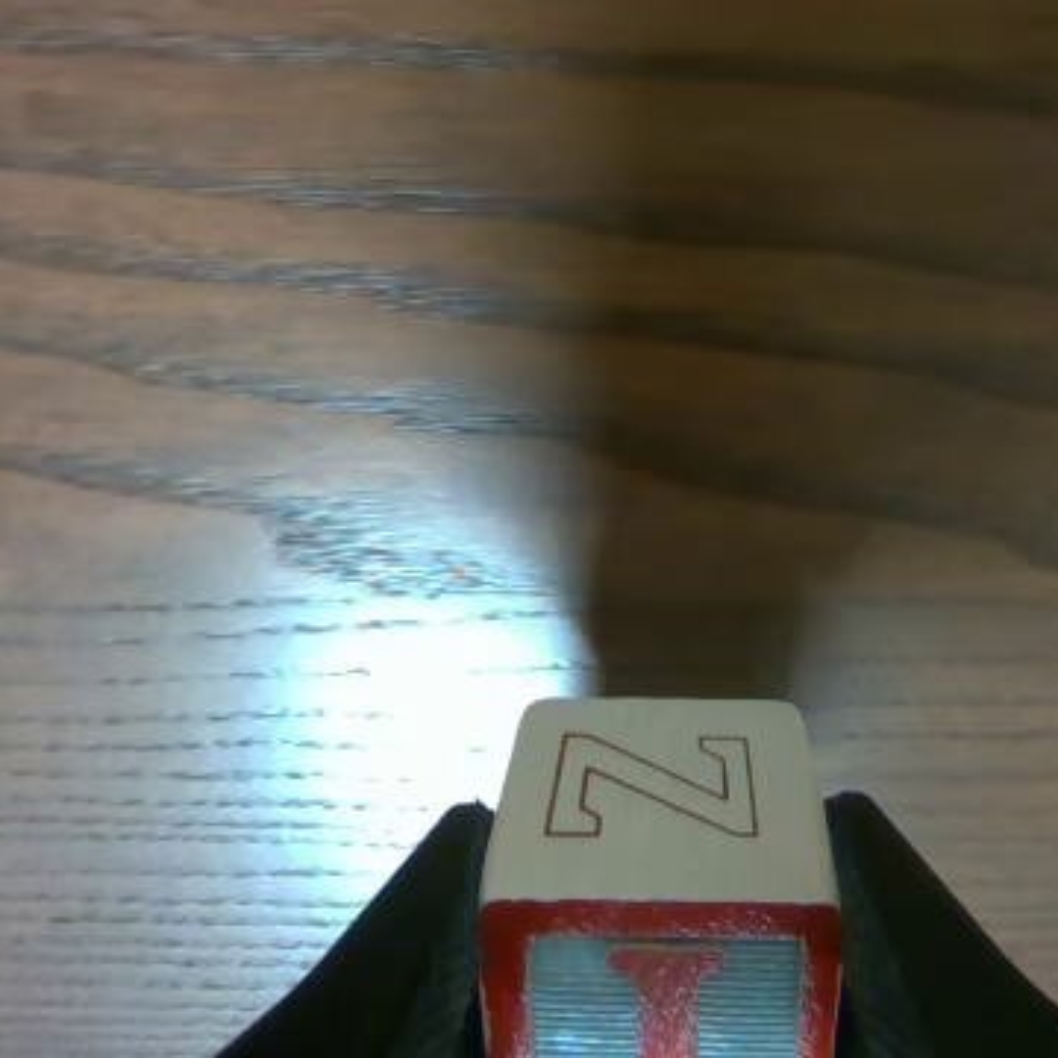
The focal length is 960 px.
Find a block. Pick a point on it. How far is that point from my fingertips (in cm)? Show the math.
Where the fingertips would meet: pixel (641, 875), depth ≈ 9.5 cm
Block: pixel (662, 921), depth ≈ 7.2 cm
Ahead = object depth - fingertip depth = 7.2 - 9.5 = -2.3 cm
Right of the fingertips ≈ 0.2 cm
Down from the fingertips ≈ -0.5 cm
Straight-line distance = √(ahead² + right² + down²) = √((-2.3)² + 0.2² + (-0.5)²) = 2.4 cm
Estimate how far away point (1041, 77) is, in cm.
10.3
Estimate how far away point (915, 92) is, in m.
0.104
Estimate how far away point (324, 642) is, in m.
0.124
